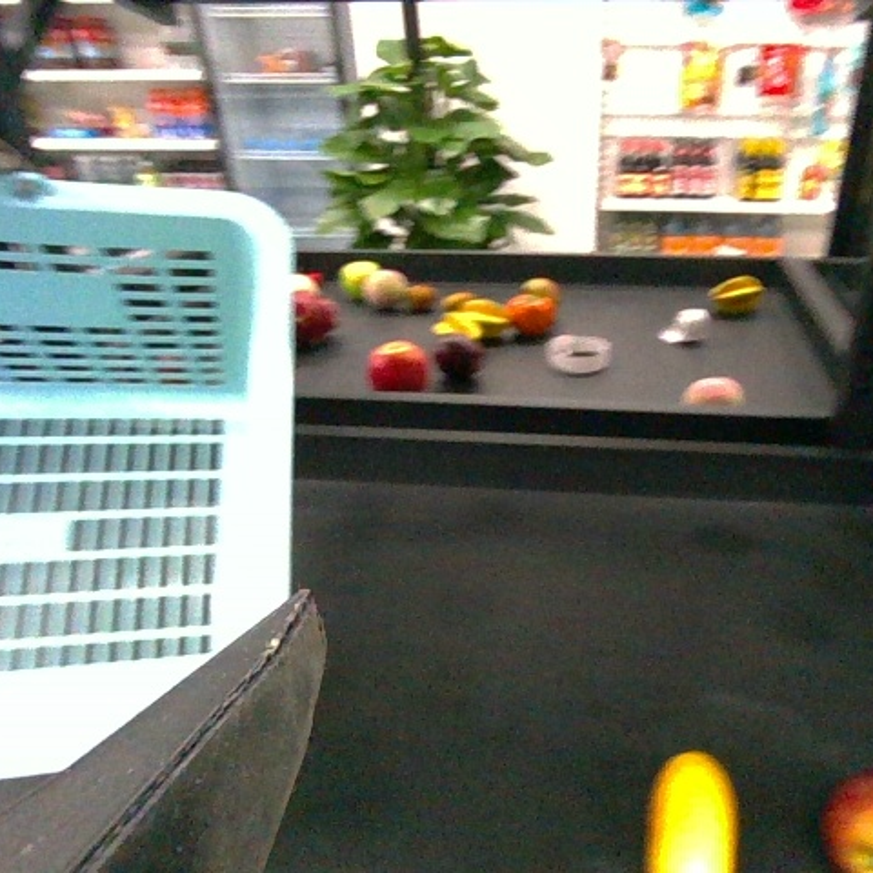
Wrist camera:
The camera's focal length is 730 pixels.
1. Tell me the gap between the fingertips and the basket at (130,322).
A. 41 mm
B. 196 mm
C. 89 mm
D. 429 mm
D
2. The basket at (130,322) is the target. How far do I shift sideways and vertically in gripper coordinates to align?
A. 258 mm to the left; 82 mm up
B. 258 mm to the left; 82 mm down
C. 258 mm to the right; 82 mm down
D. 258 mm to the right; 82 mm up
B
